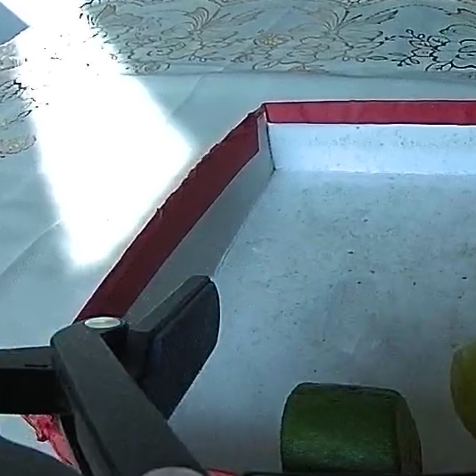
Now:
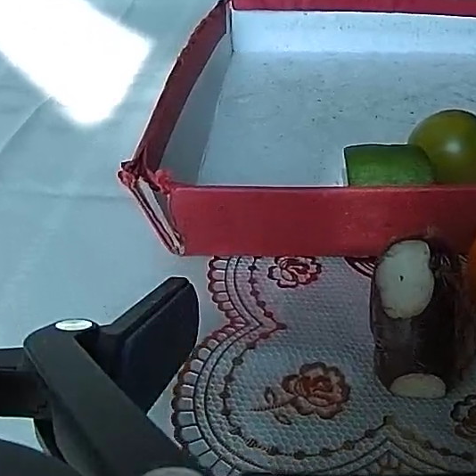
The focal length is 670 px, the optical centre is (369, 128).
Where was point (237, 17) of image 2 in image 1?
[274, 131]
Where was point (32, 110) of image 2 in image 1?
[32, 241]
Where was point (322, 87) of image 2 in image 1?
[362, 231]
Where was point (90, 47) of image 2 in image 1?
[127, 153]
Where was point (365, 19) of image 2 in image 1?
[433, 133]
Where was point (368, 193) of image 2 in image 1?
out of view
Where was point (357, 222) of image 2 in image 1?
out of view
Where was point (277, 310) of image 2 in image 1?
out of view
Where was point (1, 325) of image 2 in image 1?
out of view
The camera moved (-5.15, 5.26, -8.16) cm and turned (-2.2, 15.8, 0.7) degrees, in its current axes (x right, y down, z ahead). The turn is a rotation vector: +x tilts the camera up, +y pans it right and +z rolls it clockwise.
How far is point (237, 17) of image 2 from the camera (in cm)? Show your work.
In image 1: (274, 131)
Lens distortion: small
Corrected for the turn = (274, 131) rotated by (2.2, -15.8, -0.7) degrees = (72, 107)
Disparity in x = 72 - 237 = -165 px
Pixels from centre = 72 - 369 = -297 px
Depth = (focal length × move right - pixels from centre × move ahead) / disparity = (670 × (-5.15) - (-297) × (-8.16)) / (-165) = (-3450.5 - 2423.52) / (-165) = -5874.02 / (-165) = 35.6 cm
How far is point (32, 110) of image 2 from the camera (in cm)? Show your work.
In image 1: (32, 241)
Lens distortion: too large to triangulate
Depth by eye ≈ 30.4 cm
